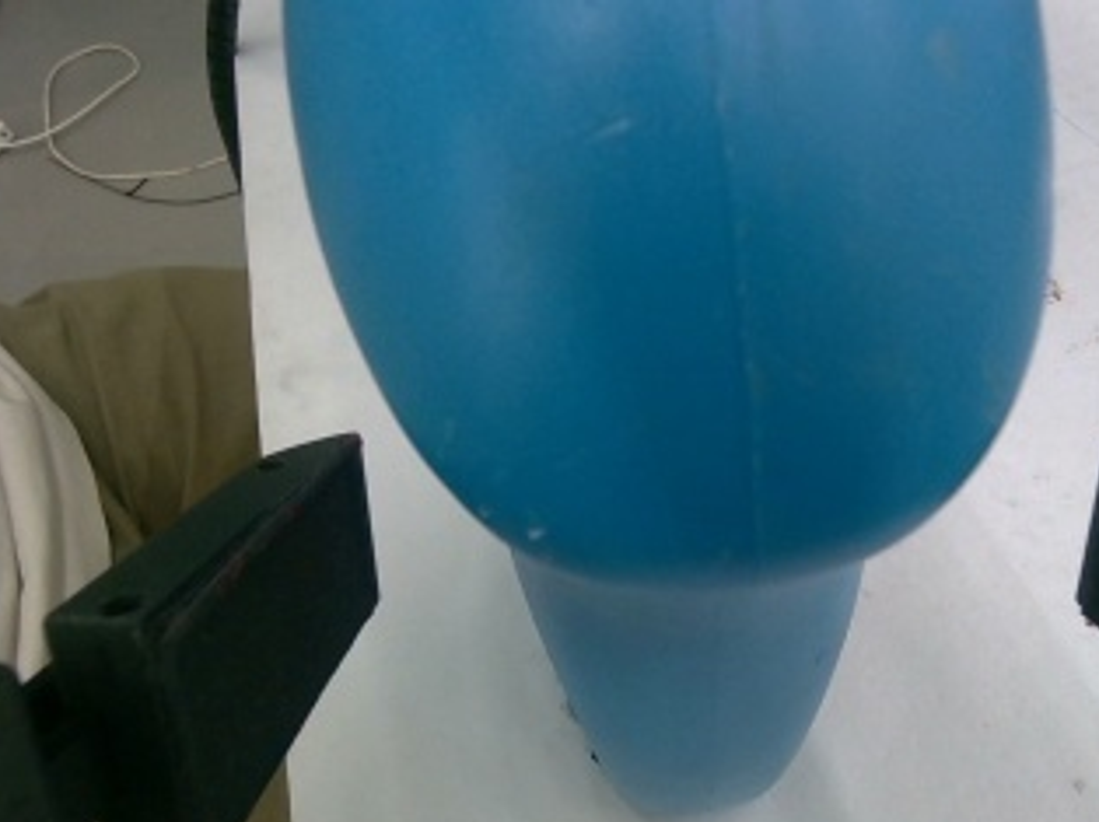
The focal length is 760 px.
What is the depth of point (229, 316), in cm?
36.3
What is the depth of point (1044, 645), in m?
0.18
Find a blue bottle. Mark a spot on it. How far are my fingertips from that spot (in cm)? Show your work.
Where the fingertips would meet: at (713, 463), depth ≈ 11.2 cm
Blue bottle: at (684, 208), depth ≈ 3.7 cm
Forward = object depth - fingertip depth = 3.7 - 11.2 = -7.5 cm
Right of the fingertips ≈ -0.7 cm
Down from the fingertips ≈ -1.7 cm
Straight-line distance = √(forward² + right² + down²) = √((-7.5)² + (-0.7)² + (-1.7)²) = 7.7 cm
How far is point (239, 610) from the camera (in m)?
0.06
